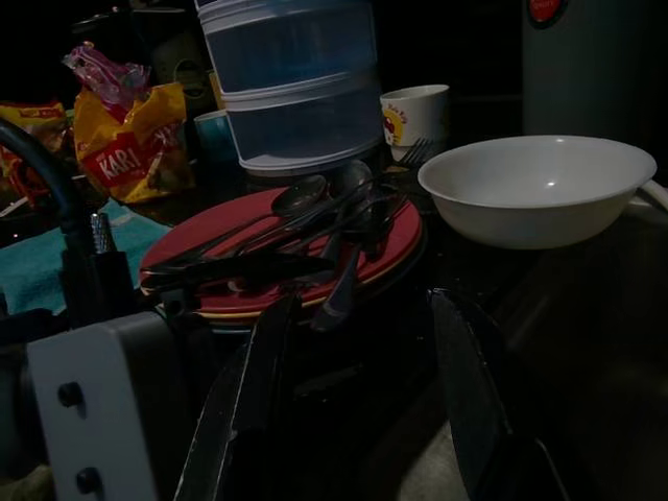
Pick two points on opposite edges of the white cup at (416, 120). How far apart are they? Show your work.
Physical size ≈ 7.6 cm
Endpoints: (384, 125), (447, 117)
Size in pixels = √((447 - 384)² + (125 - 117)²) = 64 px
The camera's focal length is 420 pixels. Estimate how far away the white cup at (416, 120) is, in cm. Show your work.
Depth = focal length × physical size / size in pixels = 420 × 7.6 / 64 = 49.9 cm
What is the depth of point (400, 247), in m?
0.275
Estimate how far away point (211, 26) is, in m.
0.535
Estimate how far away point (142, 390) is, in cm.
10.0
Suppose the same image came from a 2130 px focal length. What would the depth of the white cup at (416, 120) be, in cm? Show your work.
Depth = focal length × physical size / size in pixels = 2130 × 7.6 / 64 = 252.9 cm
